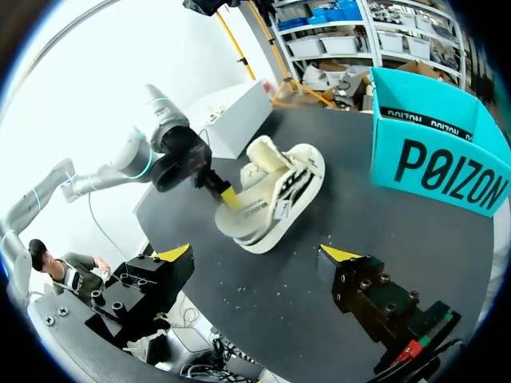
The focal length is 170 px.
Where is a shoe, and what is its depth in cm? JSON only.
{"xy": [281, 183], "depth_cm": 26.0}
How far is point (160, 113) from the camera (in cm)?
25.8
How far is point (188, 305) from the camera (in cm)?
100.5
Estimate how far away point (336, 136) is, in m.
0.402
